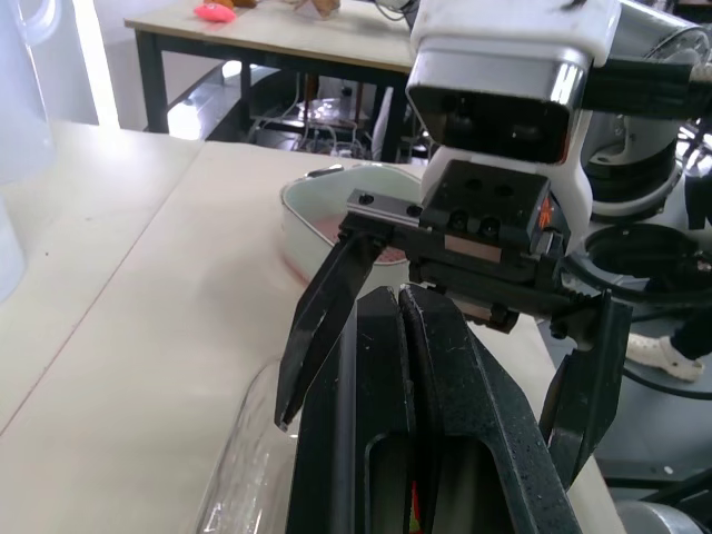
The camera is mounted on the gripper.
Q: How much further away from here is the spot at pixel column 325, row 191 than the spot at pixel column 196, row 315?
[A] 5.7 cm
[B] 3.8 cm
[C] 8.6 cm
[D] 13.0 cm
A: C
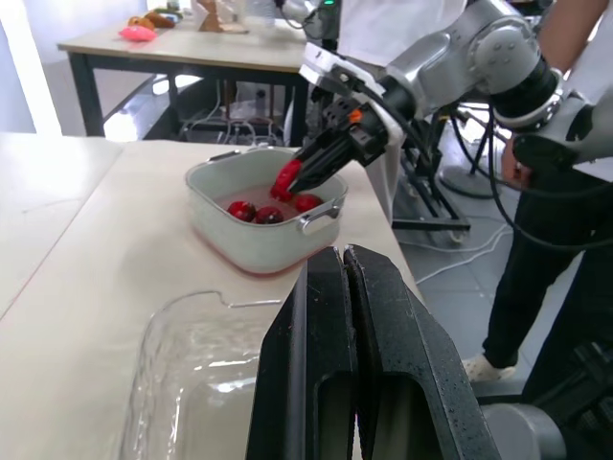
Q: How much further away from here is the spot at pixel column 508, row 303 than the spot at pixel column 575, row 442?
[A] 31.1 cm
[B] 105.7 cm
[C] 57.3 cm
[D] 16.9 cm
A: C
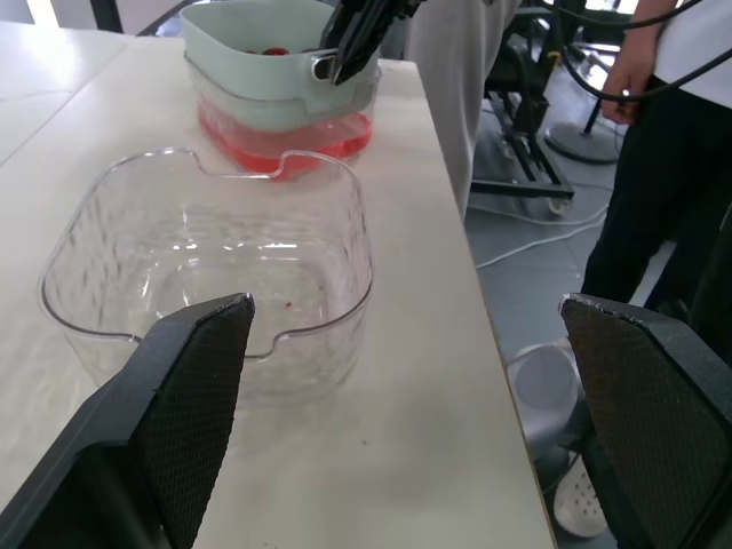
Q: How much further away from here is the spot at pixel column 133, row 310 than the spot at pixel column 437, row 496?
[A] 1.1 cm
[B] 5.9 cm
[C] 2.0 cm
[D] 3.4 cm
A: B
